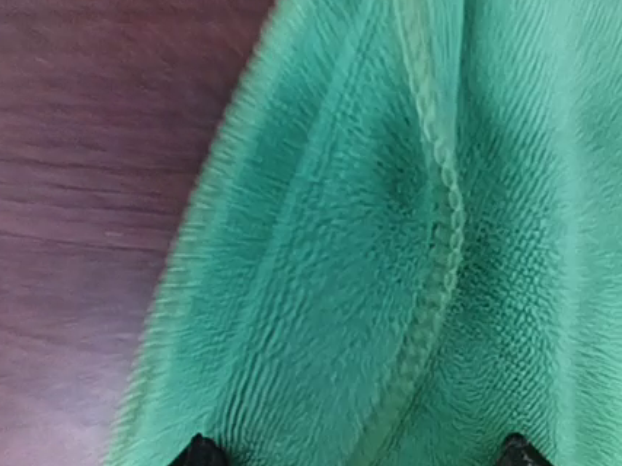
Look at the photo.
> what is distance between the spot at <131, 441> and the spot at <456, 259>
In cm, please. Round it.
8
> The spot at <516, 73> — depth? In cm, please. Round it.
9
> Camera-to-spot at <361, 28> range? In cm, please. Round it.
9
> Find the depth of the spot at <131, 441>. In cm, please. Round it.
10
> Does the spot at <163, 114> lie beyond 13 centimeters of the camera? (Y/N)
N
